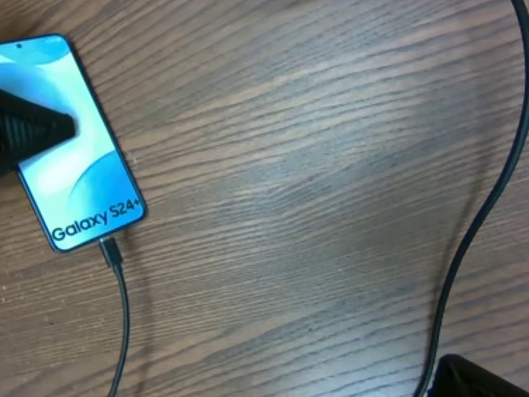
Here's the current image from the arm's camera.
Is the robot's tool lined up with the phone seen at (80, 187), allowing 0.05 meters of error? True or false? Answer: false
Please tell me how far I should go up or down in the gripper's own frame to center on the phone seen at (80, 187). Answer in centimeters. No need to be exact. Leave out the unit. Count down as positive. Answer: 6
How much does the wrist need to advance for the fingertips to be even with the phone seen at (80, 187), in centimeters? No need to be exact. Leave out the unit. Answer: 25
